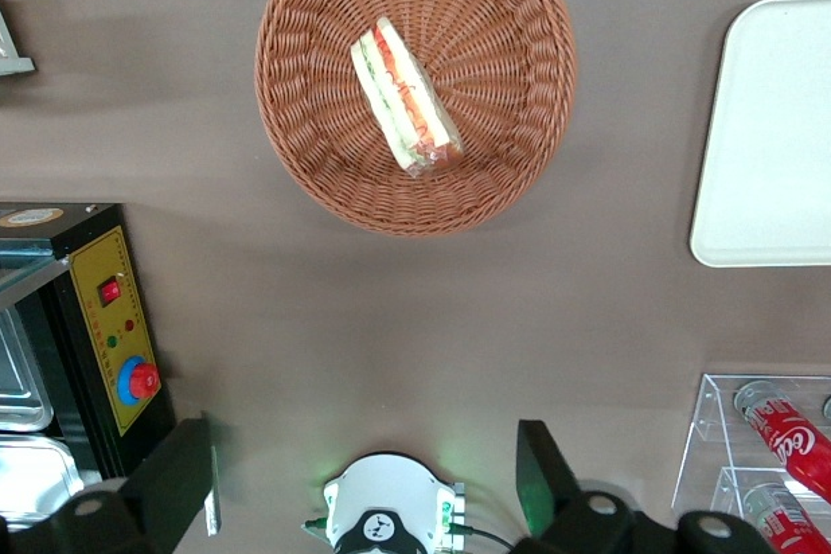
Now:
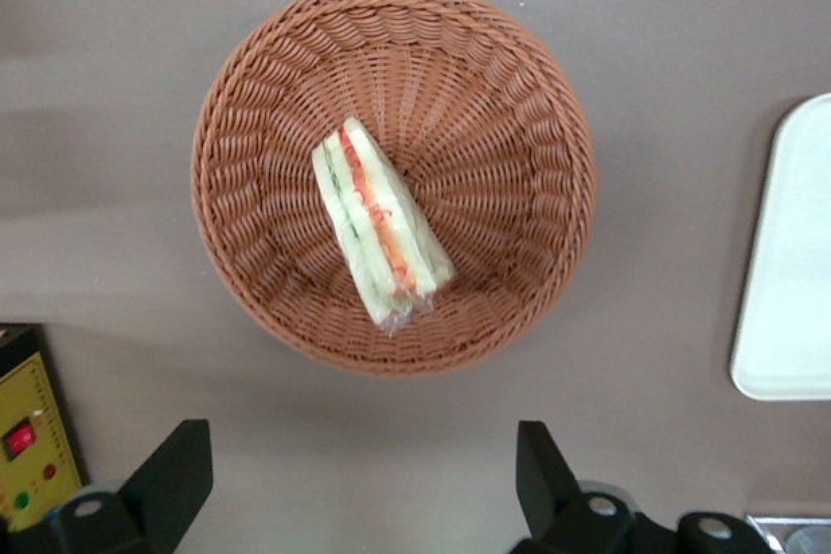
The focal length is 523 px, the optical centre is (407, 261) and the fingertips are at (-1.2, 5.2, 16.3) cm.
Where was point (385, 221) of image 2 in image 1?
[410, 93]
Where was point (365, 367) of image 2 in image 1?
[389, 228]
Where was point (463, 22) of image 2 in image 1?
out of view
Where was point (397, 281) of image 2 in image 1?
[419, 136]
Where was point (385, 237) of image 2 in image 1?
[410, 105]
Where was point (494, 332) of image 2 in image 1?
[494, 198]
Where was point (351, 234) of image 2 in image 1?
[383, 105]
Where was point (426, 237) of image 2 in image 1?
[443, 114]
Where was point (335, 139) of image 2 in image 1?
[369, 35]
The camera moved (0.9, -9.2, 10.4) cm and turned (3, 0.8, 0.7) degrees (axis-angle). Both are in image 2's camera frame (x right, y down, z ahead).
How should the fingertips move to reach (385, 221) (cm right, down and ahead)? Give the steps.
In image 1: (410, 93)
Lens distortion: small
Corrected for the turn = (410, 93) rotated by (-3, -0.8, -0.7) degrees = (401, 123)
Disparity in y = 123 - 221 = -98 px
Pixels from centre = 123 - 261 = -138 px
Depth = (focal length × move down - pixels from centre × move ahead) / disparity = (523 × (-9.2) - (-138) × 10.4) / (-98) = (-4811.6 - (-1435.2)) / (-98) = -3376.4 / (-98) = 34.5 cm
Right of the camera = (x - centre x) × depth / focal length = (385 - 407) × 34.5 / 523 = -1.5 cm
Down from the camera = (y - centre y) × depth / focal length = (221 - 261) × 34.5 / 523 = -2.6 cm
From the fingertips = (right, down, depth) - fingertips = (-1.5, -2.6, 34.5) - (-1.2, 5.2, 16.3) = (-0.3, -7.8, 18.2) cm
Between the fingers? no
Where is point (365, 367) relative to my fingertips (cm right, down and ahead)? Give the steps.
In image 1: (389, 228)
Lens distortion: small
Corrected for the turn = (389, 228) rotated by (-3, -0.8, -0.7) degrees = (381, 256)
Disparity in y = 256 - 367 = -111 px
Pixels from centre = 256 - 261 = -5 px
Depth = (focal length × move down - pixels from centre × move ahead) / disparity = (523 × (-9.2) - (-5) × 10.4) / (-111) = (-4811.6 - (-52)) / (-111) = -4759.6 / (-111) = 42.9 cm
Right of the camera = (x - centre x) × depth / focal length = (365 - 407) × 42.9 / 523 = -3.4 cm
Down from the camera = (y - centre y) × depth / focal length = (367 - 261) × 42.9 / 523 = 8.7 cm
From the fingertips = (right, down, depth) - fingertips = (-3.4, 8.7, 42.9) - (-1.2, 5.2, 16.3) = (-2.2, 3.5, 26.6) cm
Between the fingers? no
